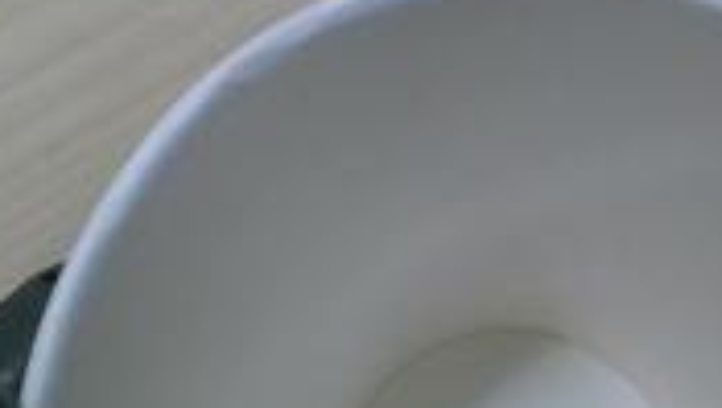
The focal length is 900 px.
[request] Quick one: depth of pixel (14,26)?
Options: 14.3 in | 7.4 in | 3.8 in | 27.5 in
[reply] 7.4 in
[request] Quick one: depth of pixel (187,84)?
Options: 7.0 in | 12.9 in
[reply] 7.0 in
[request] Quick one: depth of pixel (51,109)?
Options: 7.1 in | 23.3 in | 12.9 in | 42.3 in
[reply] 7.1 in
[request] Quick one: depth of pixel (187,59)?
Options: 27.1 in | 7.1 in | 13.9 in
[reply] 7.1 in
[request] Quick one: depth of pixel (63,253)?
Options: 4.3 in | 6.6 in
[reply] 6.6 in
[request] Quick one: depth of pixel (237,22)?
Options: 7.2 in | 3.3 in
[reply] 7.2 in
